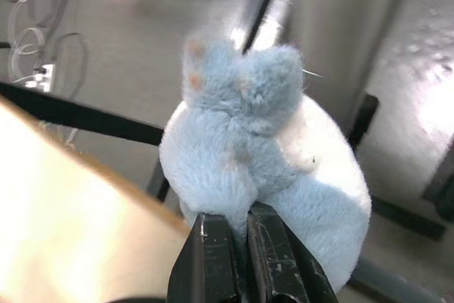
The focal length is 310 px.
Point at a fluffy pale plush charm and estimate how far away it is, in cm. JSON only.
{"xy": [246, 140], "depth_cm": 9.1}
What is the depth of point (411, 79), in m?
0.725
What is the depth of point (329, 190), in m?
0.102
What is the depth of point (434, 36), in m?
0.709
